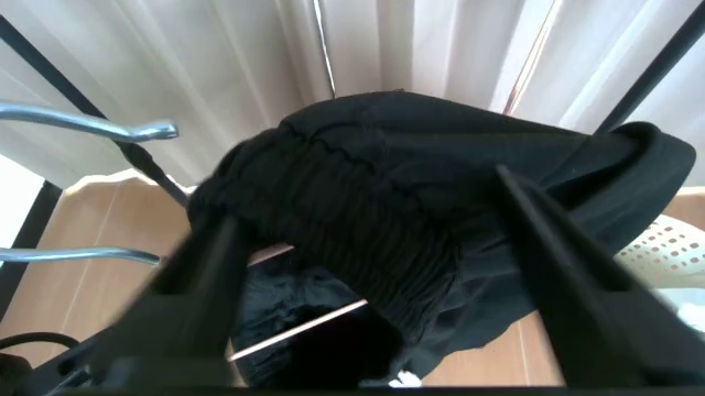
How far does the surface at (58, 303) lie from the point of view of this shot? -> 126.2 centimeters
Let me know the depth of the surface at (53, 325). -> 122.4 centimeters
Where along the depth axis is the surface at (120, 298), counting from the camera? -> 126.1 centimeters
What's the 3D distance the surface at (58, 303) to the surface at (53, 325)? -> 7.8 centimeters
